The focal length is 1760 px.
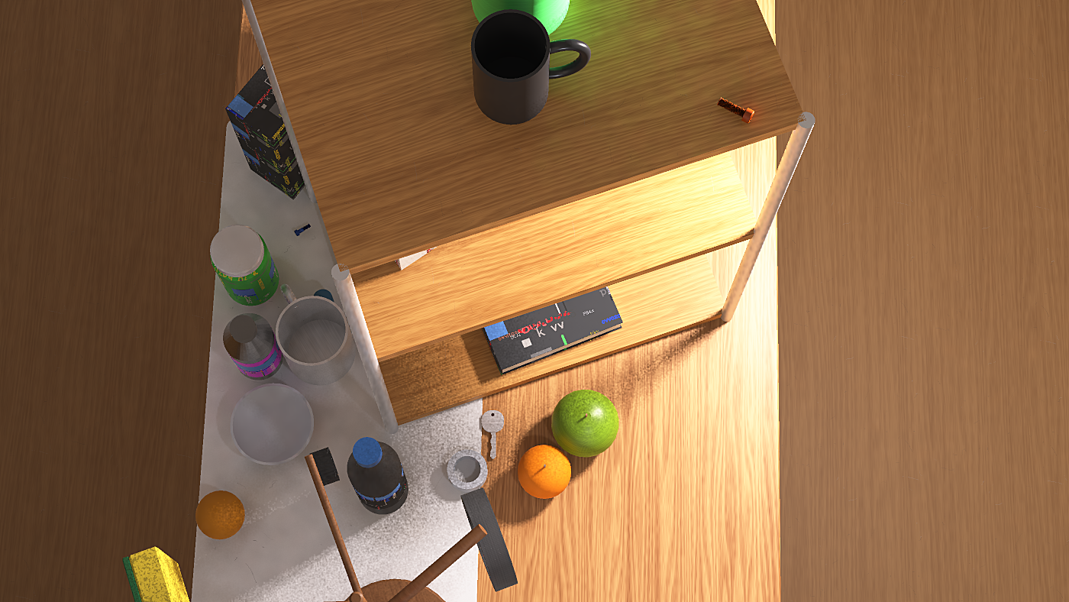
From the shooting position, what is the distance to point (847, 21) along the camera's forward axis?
10.543 feet

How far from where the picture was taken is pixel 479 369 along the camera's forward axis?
6.959 feet

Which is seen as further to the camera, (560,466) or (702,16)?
(560,466)

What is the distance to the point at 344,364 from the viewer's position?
209.7 cm

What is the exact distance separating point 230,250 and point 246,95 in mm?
180

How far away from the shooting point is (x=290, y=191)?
85.29 inches

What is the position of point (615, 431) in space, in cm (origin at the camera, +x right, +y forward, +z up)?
(9.5, 206.8, -15.3)

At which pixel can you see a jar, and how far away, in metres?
[243,264], 2.037 metres

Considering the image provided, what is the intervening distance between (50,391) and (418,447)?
1.133m

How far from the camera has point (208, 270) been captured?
10.079 ft

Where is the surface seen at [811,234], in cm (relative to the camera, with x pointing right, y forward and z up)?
(48.6, 309.8, 11.6)

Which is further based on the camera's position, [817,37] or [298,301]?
[817,37]

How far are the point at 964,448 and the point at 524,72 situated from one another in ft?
5.496

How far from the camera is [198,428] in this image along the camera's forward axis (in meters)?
2.993

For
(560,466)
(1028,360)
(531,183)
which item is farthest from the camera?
(1028,360)

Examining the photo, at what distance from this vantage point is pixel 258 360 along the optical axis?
2.052 meters

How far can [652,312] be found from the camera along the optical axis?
2142 mm

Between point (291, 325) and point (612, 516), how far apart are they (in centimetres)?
44.6
